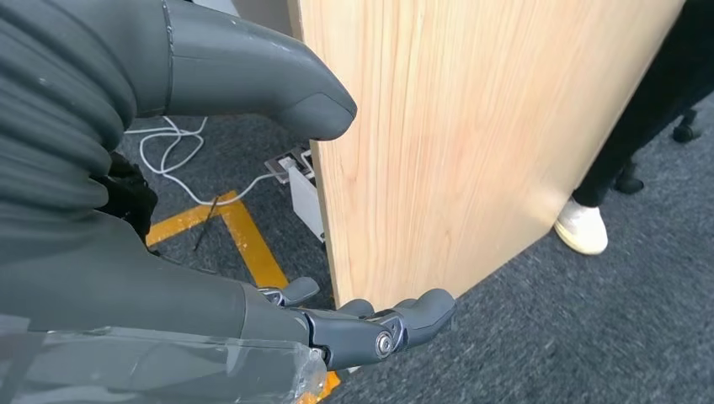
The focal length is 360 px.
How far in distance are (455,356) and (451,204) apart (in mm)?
354

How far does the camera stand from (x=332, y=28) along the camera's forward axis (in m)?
0.215

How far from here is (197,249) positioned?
842 millimetres

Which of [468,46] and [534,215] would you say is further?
[534,215]

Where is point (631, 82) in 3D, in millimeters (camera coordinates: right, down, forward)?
(425, -193, 552)

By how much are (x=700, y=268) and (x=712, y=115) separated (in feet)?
2.132

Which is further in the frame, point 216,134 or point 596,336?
point 216,134

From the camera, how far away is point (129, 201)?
40.6cm

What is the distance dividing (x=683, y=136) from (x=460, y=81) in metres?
1.128

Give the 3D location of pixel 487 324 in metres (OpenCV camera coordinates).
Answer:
(0.257, 0.229, 0.706)

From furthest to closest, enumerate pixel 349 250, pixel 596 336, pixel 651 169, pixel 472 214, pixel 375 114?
pixel 651 169 > pixel 596 336 > pixel 472 214 > pixel 349 250 > pixel 375 114

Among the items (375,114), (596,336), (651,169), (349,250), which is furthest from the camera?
(651,169)

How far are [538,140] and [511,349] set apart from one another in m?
0.404

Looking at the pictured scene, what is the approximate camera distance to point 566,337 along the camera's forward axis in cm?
68.6

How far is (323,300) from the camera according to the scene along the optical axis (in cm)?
75.0

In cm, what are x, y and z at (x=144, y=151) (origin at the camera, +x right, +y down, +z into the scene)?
(-62.8, -16.5, 107.0)

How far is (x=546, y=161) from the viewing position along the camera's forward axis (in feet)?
1.820

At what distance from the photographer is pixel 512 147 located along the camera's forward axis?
45.6 cm

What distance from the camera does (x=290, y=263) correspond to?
2.658 ft

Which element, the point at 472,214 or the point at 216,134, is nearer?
the point at 472,214

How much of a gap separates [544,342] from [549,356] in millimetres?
27

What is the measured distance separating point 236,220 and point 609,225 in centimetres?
90.1

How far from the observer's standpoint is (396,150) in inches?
12.77
